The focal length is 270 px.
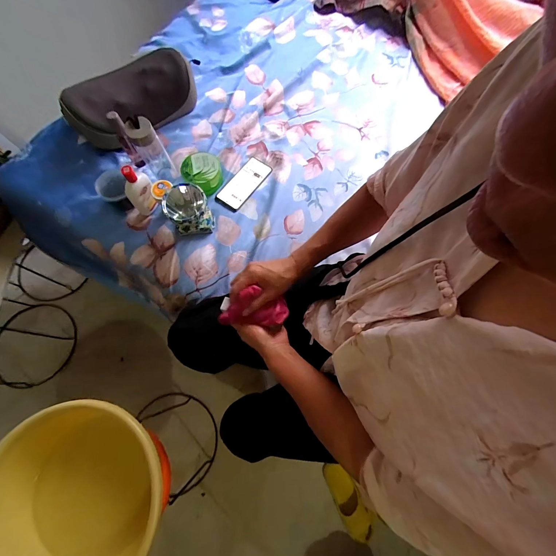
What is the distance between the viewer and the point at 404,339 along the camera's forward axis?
23.9 centimetres

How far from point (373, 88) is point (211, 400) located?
1.259m

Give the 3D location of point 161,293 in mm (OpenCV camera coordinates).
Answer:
(-301, 41, 706)

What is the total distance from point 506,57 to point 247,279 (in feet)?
1.280

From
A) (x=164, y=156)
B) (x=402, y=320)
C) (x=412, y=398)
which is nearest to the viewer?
(x=412, y=398)

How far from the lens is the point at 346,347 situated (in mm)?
306

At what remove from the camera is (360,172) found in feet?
2.445

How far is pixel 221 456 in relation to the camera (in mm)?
1025

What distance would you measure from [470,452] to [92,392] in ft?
4.097

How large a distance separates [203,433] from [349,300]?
38.58 inches

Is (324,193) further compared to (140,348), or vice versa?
(140,348)

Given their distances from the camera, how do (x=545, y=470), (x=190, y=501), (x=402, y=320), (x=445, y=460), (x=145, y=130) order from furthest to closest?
(x=190, y=501) > (x=145, y=130) > (x=402, y=320) > (x=445, y=460) > (x=545, y=470)

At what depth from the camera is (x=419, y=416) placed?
0.218 meters

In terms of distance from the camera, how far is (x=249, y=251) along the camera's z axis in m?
0.673

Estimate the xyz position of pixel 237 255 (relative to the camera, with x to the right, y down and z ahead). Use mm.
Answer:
(-101, -55, 670)

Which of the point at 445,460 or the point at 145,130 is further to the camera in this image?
the point at 145,130

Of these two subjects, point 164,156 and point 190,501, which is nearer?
point 164,156

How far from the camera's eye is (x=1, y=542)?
1.676 feet

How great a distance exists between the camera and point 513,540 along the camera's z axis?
14.8 centimetres

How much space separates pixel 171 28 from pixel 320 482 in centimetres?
166.1

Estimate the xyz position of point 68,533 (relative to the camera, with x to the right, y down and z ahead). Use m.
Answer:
(-0.451, 0.551, 0.586)

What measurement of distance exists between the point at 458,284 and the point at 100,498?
893 mm

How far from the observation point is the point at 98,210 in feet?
2.256
